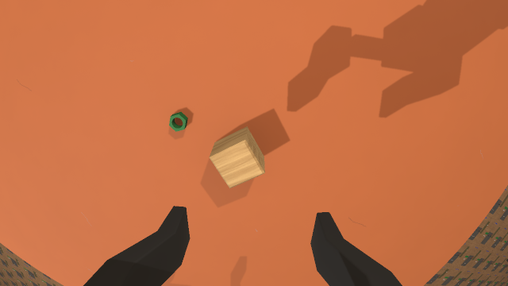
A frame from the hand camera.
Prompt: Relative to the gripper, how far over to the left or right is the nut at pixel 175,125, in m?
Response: left by 0.062

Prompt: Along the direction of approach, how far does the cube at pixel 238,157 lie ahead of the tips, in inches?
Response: 2.3

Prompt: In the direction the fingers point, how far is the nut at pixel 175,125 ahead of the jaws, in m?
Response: 0.084

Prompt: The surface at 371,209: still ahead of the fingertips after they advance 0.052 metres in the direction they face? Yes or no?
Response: Yes.

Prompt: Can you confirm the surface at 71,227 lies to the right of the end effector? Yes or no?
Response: No.

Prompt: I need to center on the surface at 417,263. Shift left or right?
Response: right

